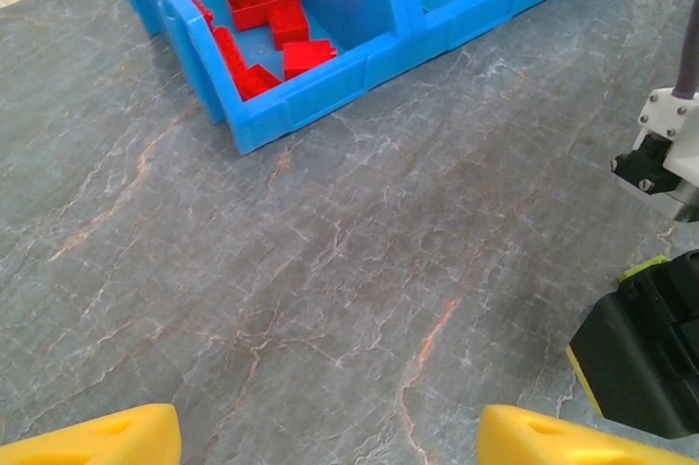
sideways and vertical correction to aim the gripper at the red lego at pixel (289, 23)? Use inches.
1.4 inches left, then 3.2 inches up

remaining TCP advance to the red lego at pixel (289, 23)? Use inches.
approximately 14.9 inches

